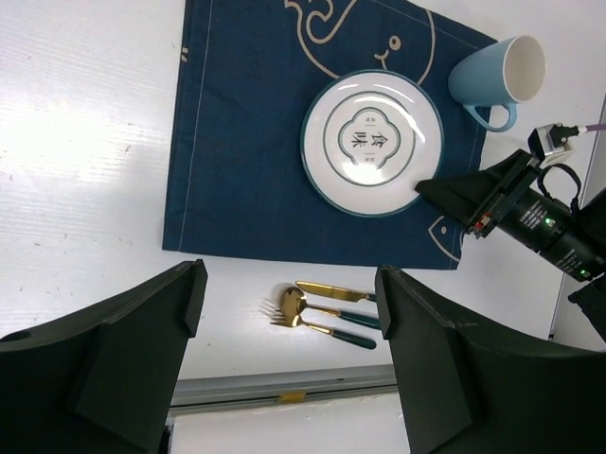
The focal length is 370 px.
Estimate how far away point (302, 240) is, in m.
0.493
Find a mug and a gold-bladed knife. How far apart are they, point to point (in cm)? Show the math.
Mug: pixel (504, 75), depth ≈ 45.6 cm
Gold-bladed knife: pixel (316, 288), depth ≈ 51.7 cm
Gap in the image plane ≈ 35.8 cm
Depth gap = 51.7 - 45.6 = 6.1 cm
Straight-line distance = sqrt(gap in the image plane^2 + depth gap^2) = sqrt(35.8^2 + 6.1^2) = 36.3 cm
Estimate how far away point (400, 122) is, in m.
0.520
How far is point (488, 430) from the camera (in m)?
0.066
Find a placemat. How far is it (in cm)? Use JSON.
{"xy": [258, 59], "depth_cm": 43.1}
